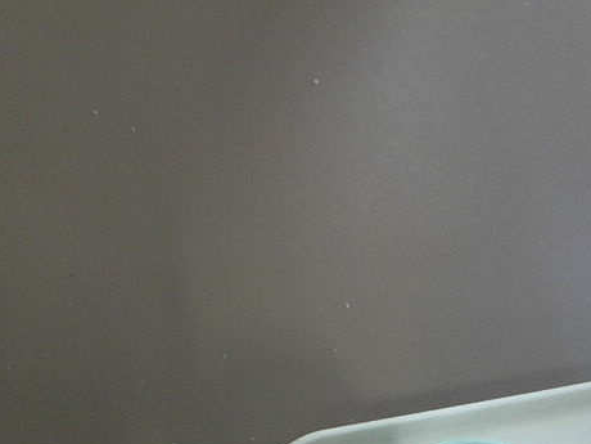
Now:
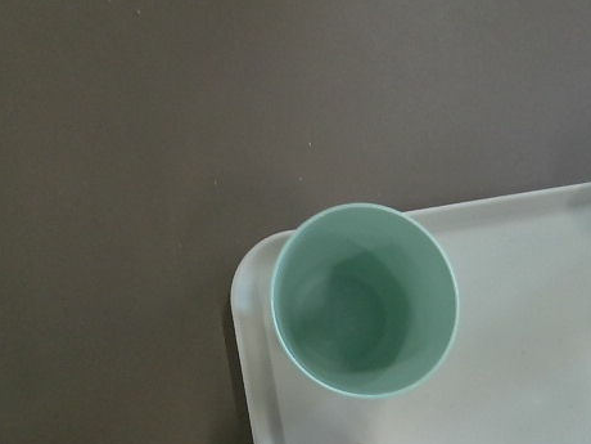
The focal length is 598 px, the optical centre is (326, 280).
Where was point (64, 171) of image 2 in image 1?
[17, 335]
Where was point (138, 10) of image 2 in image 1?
[131, 121]
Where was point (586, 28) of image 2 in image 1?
out of view
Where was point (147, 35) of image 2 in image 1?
[141, 153]
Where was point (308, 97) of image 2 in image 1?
[346, 241]
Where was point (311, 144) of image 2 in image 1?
[350, 302]
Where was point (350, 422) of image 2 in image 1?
out of view
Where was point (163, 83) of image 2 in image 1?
[161, 216]
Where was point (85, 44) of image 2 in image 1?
[58, 161]
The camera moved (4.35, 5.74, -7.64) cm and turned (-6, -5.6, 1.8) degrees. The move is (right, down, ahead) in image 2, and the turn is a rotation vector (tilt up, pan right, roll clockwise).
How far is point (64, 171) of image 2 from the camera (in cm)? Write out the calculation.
In image 1: (17, 335)
Lens distortion: small
Without the rotation = (17, 335) rotated by (6, 5.6, -1.8) degrees = (90, 279)
Parallax in y = 279 − 171 = 108 px
Pixels from centre = 279 − 280 = -1 px
Depth = (focal length × move down − pixels from centre × move ahead) ÷ parallax = (598 × 5.74 − (-1) × (-7.64)) ÷ 108 = (3432.52 − 7.64) ÷ 108 = 3424.88 ÷ 108 = 31.7 cm
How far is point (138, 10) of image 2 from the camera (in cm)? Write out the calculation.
In image 1: (131, 121)
Lens distortion: small
Without the rotation = (131, 121) rotated by (6, 5.6, -1.8) degrees = (183, 63)
Parallax in y = 63 − 10 = 53 px
Pixels from centre = 63 − 280 = -217 px
Depth = (focal length × move down − pixels from centre × move ahead) ÷ parallax = (598 × 5.74 − (-217) × (-7.64)) ÷ 53 = (3432.52 − 1657.88) ÷ 53 = 1774.64 ÷ 53 = 33.5 cm
